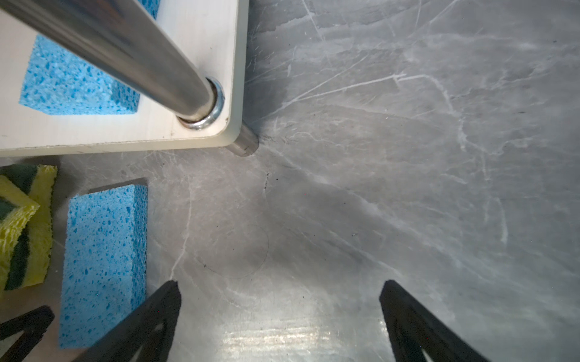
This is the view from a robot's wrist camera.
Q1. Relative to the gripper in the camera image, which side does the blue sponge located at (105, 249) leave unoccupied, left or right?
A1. Right.

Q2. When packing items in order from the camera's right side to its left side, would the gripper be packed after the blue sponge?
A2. No.

